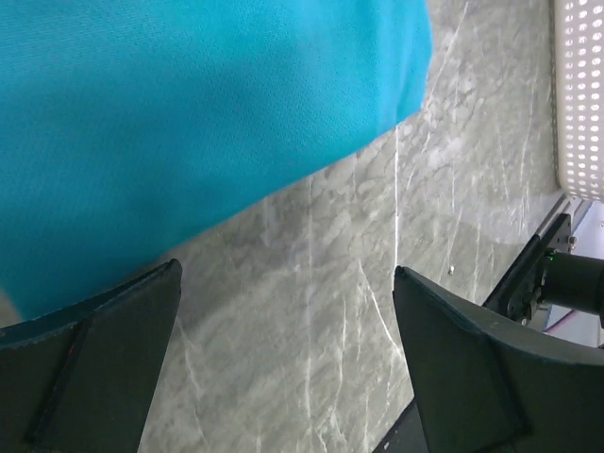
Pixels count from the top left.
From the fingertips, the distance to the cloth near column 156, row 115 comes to 2.9 inches.
